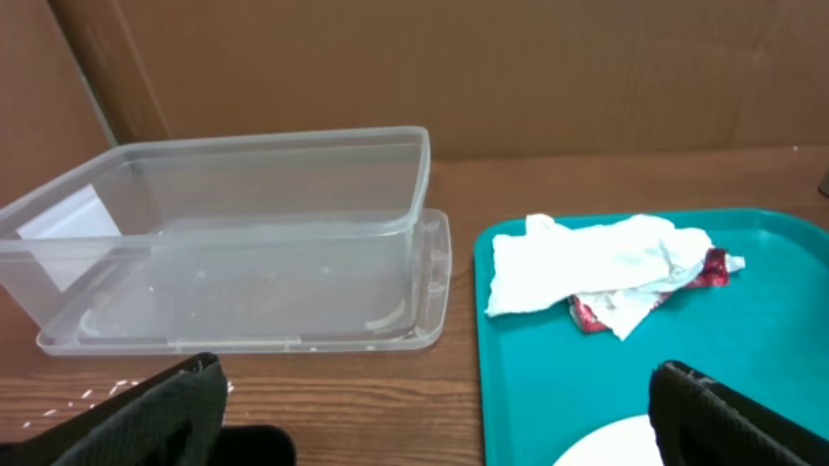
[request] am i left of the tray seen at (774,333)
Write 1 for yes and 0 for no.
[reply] 1
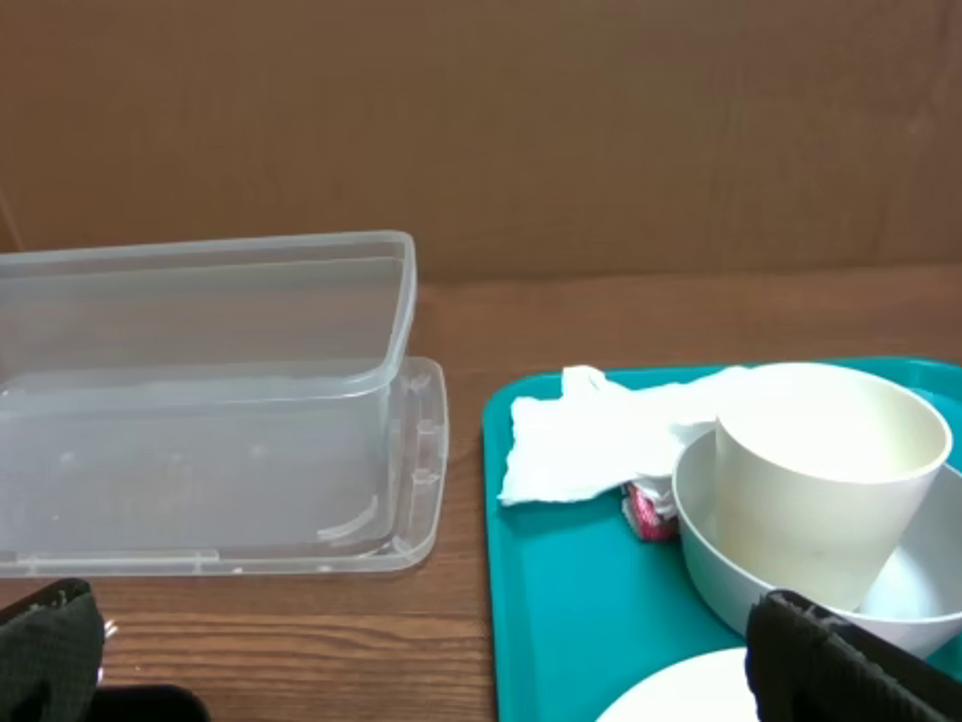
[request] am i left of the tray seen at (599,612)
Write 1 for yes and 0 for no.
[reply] 1
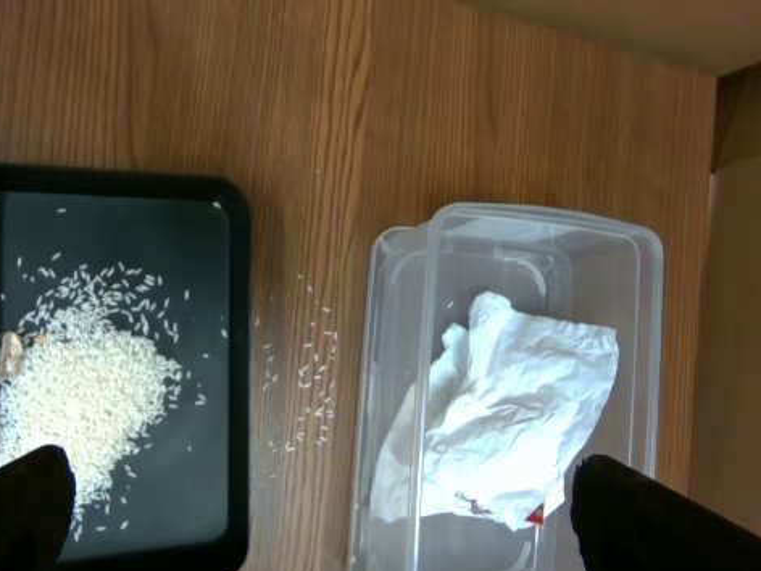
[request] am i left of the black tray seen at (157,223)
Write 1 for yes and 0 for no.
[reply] 0
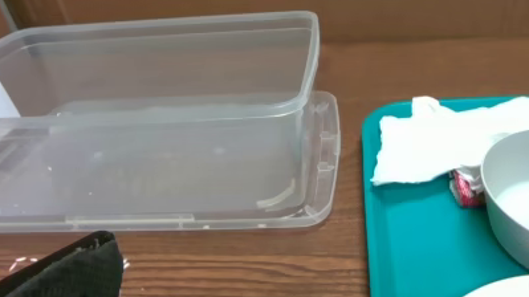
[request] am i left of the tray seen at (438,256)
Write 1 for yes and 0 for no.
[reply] 1
